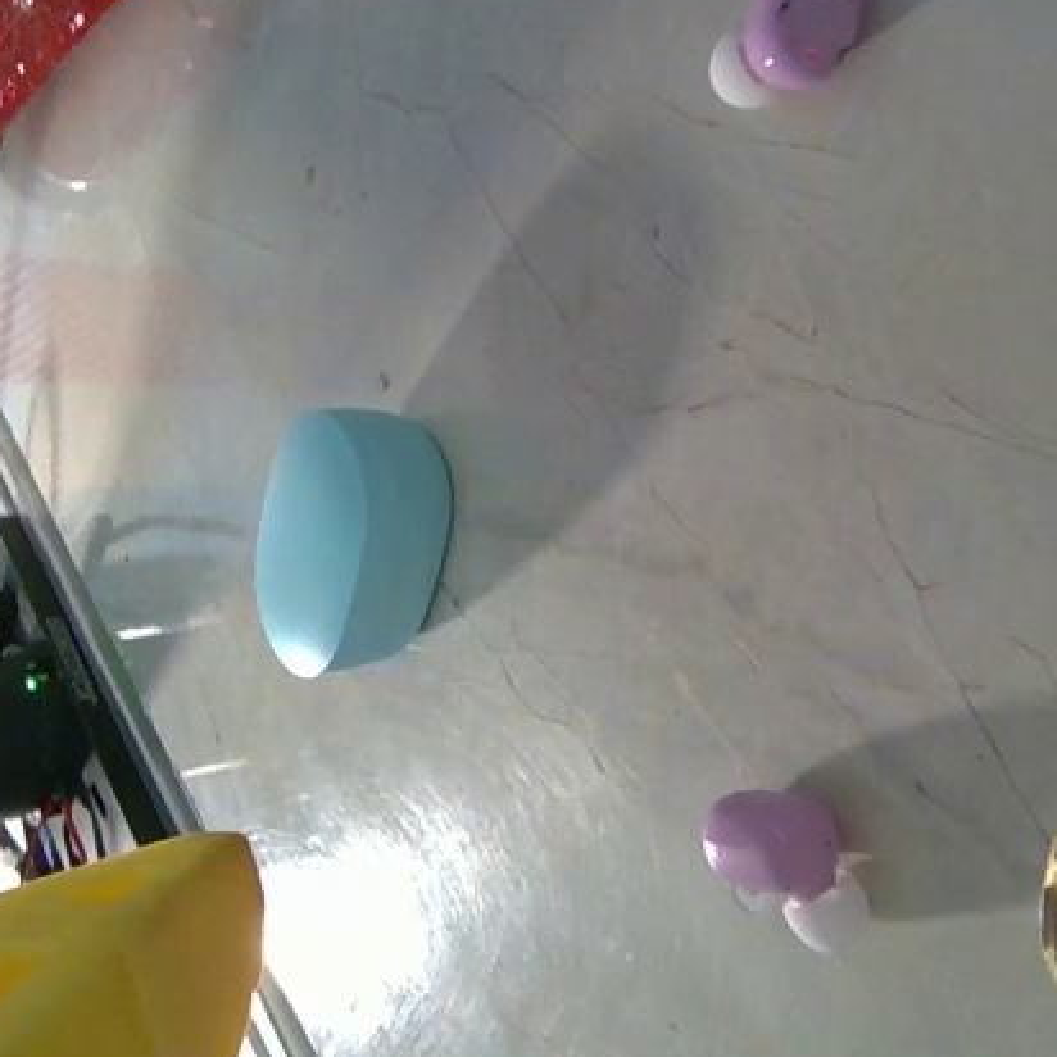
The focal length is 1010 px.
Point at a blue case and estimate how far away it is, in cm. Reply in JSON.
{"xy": [352, 540], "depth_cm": 20.1}
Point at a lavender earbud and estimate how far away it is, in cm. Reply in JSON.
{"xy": [788, 855], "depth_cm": 14.6}
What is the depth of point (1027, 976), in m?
0.134
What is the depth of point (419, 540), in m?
0.207
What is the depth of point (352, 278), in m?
0.237
